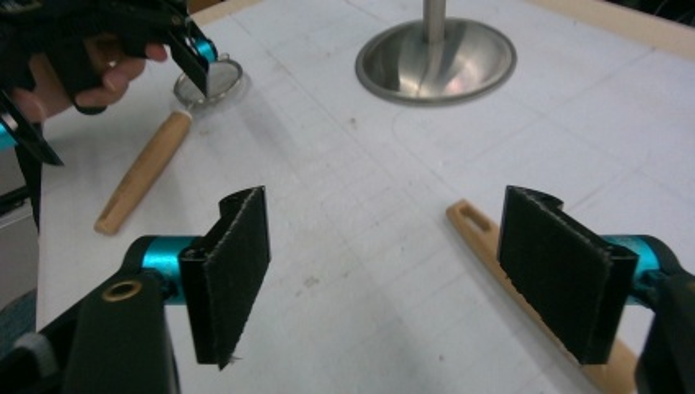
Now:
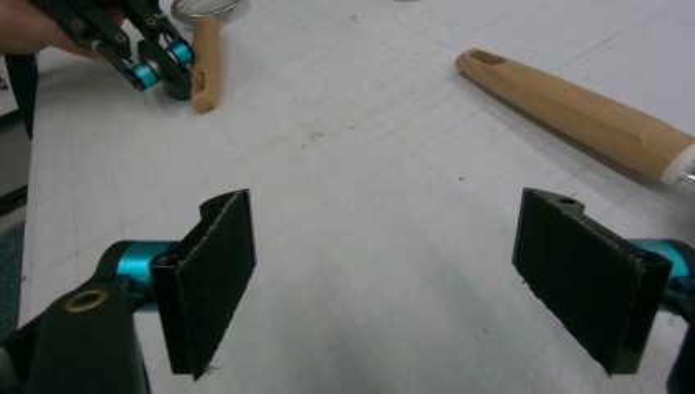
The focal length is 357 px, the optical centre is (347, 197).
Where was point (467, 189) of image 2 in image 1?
[446, 373]
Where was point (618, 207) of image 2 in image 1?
out of view
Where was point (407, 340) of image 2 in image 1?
out of view
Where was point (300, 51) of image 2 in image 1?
[299, 161]
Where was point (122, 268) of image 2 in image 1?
on the gripper
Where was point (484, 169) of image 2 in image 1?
[463, 351]
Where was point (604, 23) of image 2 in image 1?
[589, 174]
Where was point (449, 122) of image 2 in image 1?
[436, 283]
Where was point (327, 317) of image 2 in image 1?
out of view
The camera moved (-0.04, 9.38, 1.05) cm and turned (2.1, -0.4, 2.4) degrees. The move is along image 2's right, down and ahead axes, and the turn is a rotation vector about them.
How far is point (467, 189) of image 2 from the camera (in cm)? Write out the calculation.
Same point in image 1: (446, 373)
Lens distortion: small
Without the rotation = (446, 373) rotated by (-2.1, 0.4, -2.4) degrees = (458, 385)
Parallax in y = 385 − 189 = 196 px
Pixels from centre = 385 − 197 = 188 px
Depth = (focal length × move down − pixels from centre × move ahead) ÷ parallax = (357 × 9.38 − 188 × 1.05) ÷ 196 = (3348.66 − 197.4) ÷ 196 = 3151.26 ÷ 196 = 16.1 cm
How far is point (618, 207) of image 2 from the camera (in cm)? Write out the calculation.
Same point in image 1: out of view, so can't triangulate
Depth by eye ≈ 13.9 cm
